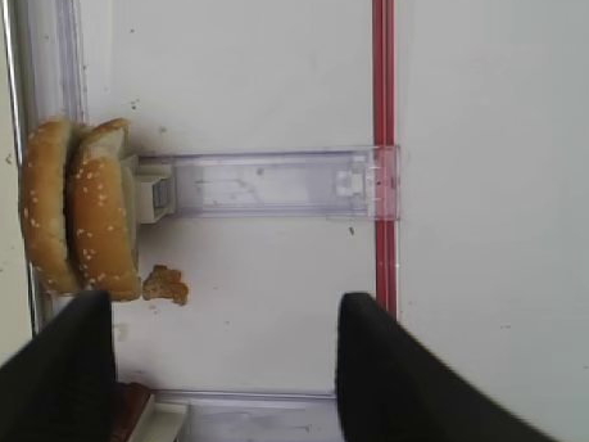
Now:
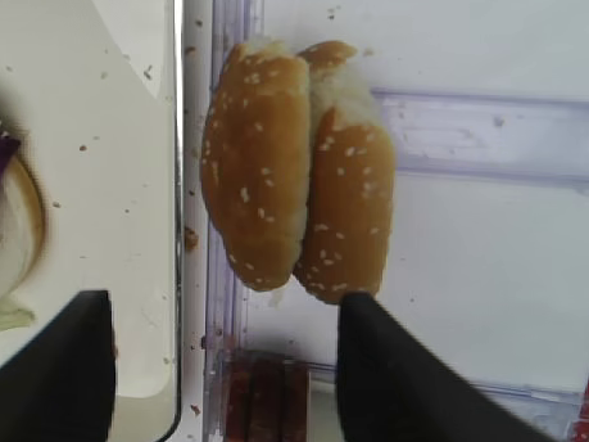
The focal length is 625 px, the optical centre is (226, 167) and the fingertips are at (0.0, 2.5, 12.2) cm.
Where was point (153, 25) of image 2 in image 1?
[4, 122]
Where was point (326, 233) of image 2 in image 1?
[82, 234]
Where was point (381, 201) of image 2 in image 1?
[111, 207]
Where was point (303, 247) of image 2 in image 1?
[68, 247]
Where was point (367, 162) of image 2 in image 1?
[100, 181]
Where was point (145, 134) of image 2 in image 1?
[9, 206]
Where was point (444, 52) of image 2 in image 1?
[213, 123]
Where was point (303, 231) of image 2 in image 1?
[63, 233]
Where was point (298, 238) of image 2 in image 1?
[60, 238]
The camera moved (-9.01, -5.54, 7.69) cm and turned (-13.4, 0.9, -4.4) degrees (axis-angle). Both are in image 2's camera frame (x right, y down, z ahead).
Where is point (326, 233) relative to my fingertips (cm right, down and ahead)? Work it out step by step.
Same point in image 1: (82, 234)
Lens distortion: small
Without the rotation = (82, 234) rotated by (13.4, -0.9, 4.4) degrees = (72, 75)
Parallax in x = 72 - 326 = -254 px
Pixels from centre = 72 - 226 = -154 px
Depth = (focal length * move right - pixels from centre * move ahead) / parallax = (625 * (-9.01) - (-154) * 7.69) / (-254) = (-5631.25 - (-1184.26)) / (-254) = -4446.99 / (-254) = 17.5 cm
Right of the camera = (x - centre x) * depth / focal length = (326 - 226) * 17.5 / 625 = 2.8 cm
Down from the camera = (y - centre y) * depth / focal length = (233 - 167) * 17.5 / 625 = 1.8 cm
Offset = (right, down, depth) - fingertips = (2.8, 1.8, 17.5) - (0.0, 2.5, 12.2) = (2.8, -0.7, 5.3) cm
Would closing now pinch that exact spot? no
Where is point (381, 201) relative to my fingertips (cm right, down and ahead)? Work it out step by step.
Same point in image 1: (111, 207)
Lens distortion: small
Without the rotation = (111, 207) rotated by (13.4, -0.9, 4.4) degrees = (102, 50)
Parallax in x = 102 - 381 = -279 px
Pixels from centre = 102 - 226 = -124 px
Depth = (focal length * move right - pixels from centre * move ahead) / parallax = (625 * (-9.01) - (-124) * 7.69) / (-279) = (-5631.25 - (-953.56)) / (-279) = -4677.69 / (-279) = 16.8 cm
Right of the camera = (x - centre x) * depth / focal length = (381 - 226) * 16.8 / 625 = 4.2 cm
Down from the camera = (y - centre y) * depth / focal length = (201 - 167) * 16.8 / 625 = 0.9 cm
Offset = (right, down, depth) - fingertips = (4.2, 0.9, 16.8) - (0.0, 2.5, 12.2) = (4.2, -1.6, 4.6) cm
Would closing now pinch that exact spot? no
